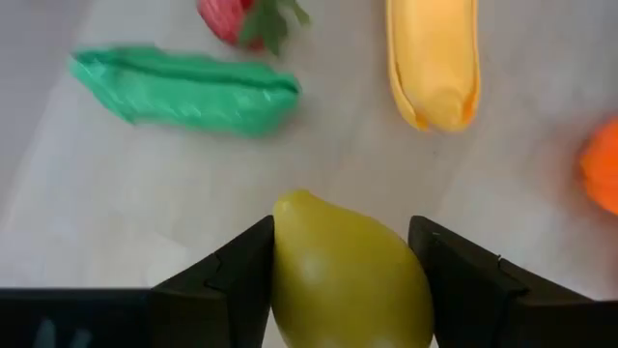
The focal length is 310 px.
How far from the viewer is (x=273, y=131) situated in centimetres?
14.0

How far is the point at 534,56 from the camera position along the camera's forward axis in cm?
13.5

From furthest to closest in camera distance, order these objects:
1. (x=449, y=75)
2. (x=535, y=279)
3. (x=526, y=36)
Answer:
(x=526, y=36), (x=449, y=75), (x=535, y=279)

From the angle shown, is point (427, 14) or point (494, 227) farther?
point (494, 227)

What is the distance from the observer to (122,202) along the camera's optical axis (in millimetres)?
143

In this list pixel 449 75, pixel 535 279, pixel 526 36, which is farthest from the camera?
pixel 526 36

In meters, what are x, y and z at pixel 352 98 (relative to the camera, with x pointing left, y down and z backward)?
(-0.018, -0.035, -0.138)

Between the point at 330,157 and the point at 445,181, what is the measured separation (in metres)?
0.052

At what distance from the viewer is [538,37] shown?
0.135 metres

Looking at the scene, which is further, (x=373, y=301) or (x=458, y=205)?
(x=458, y=205)

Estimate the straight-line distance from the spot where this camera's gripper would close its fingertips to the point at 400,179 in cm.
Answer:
4.6

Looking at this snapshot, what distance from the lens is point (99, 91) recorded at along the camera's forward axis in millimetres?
119

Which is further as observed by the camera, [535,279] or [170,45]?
[170,45]

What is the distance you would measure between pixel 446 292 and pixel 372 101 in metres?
0.087

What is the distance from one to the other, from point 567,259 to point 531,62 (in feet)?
0.293

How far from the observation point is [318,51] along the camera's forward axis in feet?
0.452

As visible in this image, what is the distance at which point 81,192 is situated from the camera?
0.143 m

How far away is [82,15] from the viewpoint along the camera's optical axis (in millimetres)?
139

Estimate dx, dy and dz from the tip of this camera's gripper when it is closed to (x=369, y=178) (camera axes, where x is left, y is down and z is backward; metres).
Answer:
(-0.015, -0.019, -0.030)

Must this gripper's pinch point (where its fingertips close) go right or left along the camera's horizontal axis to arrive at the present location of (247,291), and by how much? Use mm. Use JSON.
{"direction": "left", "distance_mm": 25}

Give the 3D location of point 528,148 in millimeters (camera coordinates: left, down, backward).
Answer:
(-96, -13, -137)

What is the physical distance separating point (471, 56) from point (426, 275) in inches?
2.90

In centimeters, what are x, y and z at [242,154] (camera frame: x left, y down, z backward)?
(3.1, -1.0, -14.1)

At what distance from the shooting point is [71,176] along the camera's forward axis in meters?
0.142

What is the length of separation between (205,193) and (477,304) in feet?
0.376

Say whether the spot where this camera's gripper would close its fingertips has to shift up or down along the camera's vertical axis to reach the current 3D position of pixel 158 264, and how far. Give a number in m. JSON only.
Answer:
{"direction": "down", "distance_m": 0.021}

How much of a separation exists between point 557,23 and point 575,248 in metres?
0.099
